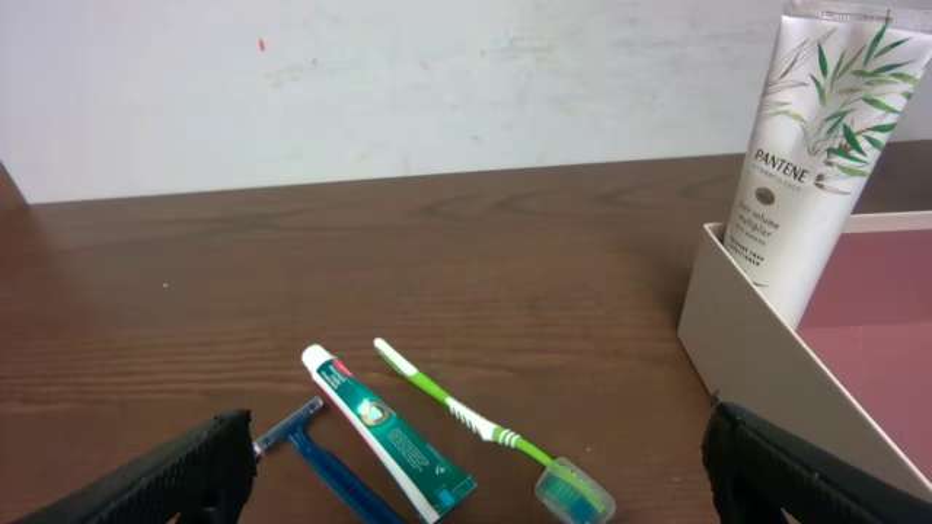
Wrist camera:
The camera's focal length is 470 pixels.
Q1. left shift needed to align gripper with the teal toothpaste tube seen at (434, 485)?
(a) Yes (b) No
A1. a

Q2. fingertips—the Pantene tube seen at (852, 51) distance?
(a) 44 centimeters (b) 87 centimeters (c) 11 centimeters (d) 23 centimeters
A2. d

Q3. how far till the fingertips are even with the teal toothpaste tube seen at (434, 485)
(a) 10 centimeters (b) 6 centimeters (c) 26 centimeters (d) 16 centimeters
A3. a

Q4. Need depth of the green toothbrush from the camera.
(a) 8 centimeters (b) 14 centimeters (c) 5 centimeters (d) 24 centimeters
A4. d

Q5. Is the green toothbrush located on the left relative to the gripper in this image?
(a) No (b) Yes
A5. a

Q6. wrist view, how much up or down to line the jaws with the green toothbrush?
(a) down by 14 centimeters (b) up by 14 centimeters
A6. a

